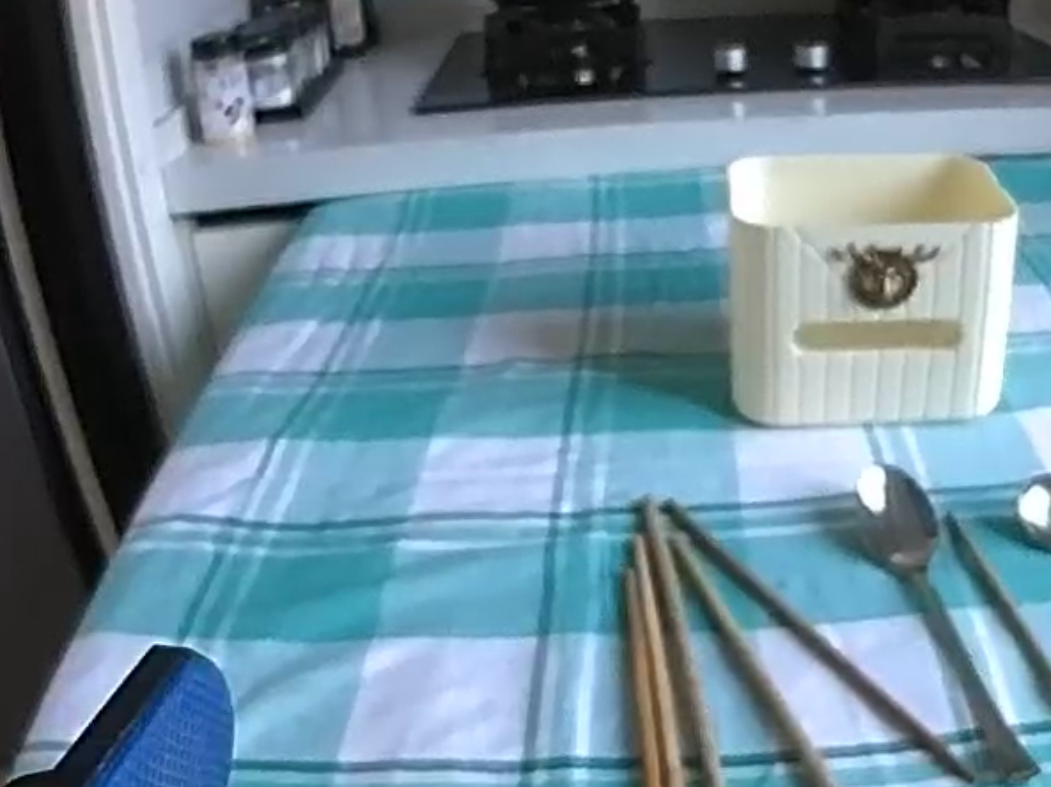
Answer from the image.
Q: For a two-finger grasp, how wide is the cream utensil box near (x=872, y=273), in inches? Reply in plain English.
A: The breadth of the cream utensil box near (x=872, y=273) is about 6.2 in.
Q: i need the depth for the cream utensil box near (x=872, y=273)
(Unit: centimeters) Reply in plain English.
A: The z-distance from the camera to the cream utensil box near (x=872, y=273) is 58.8 cm.
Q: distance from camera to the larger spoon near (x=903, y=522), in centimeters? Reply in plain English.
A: In camera coordinates, the larger spoon near (x=903, y=522) has a depth of 52.2 cm.
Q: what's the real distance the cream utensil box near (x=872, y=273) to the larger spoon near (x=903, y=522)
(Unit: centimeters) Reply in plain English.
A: The distance of the cream utensil box near (x=872, y=273) from the larger spoon near (x=903, y=522) is about 14.1 cm.
